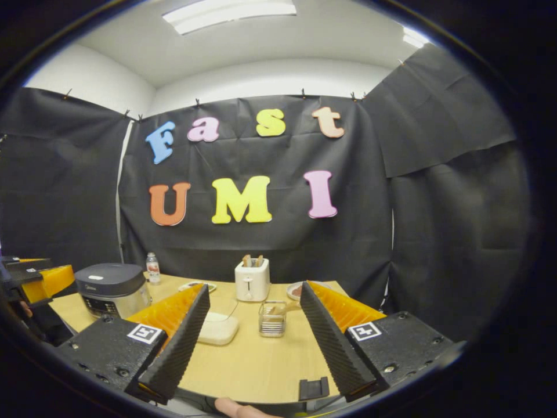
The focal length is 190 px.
depth of the dark-lidded rice cooker at pixel (x=111, y=295)
approximately 29.0 cm
What distance is the white toaster at pixel (x=252, y=279) from the camera at?
approximately 65.0 cm
Estimate the distance from the camera to the point at (x=245, y=179).
approximately 109.2 cm
Give me the range from the camera to the point at (x=181, y=136).
approximately 111.0 cm
Does the camera see the point at (x=157, y=95) from a shorter distance than the point at (x=180, y=176)? True or false?
false
